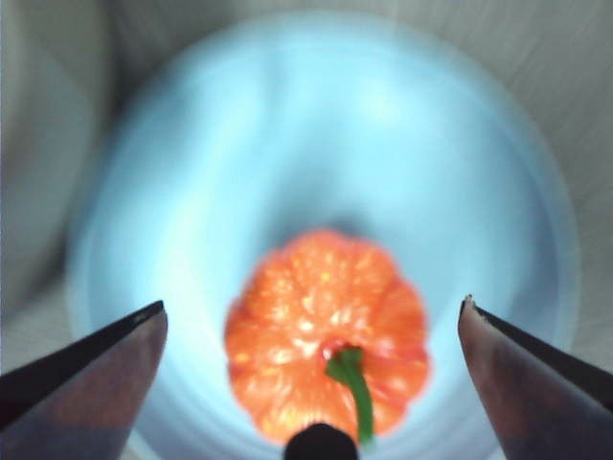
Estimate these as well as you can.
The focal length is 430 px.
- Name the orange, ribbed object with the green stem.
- It is a pumpkin, likely a toy or decorative one.
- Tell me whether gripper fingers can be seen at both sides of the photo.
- Yes, on both sides.
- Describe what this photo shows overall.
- A blurry view looks down on a round, light blue dish holding an orange pumpkin with a green stem. Dark gripper fingers reach in from the left and right edges, and a greyish, out-of-focus object sits at the upper left.
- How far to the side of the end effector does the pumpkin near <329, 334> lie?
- right by 0.5 cm
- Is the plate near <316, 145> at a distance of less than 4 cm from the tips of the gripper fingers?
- no
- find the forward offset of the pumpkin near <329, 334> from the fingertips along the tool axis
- about 0.7 cm
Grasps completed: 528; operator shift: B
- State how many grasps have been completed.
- 528 grasps have been completed.
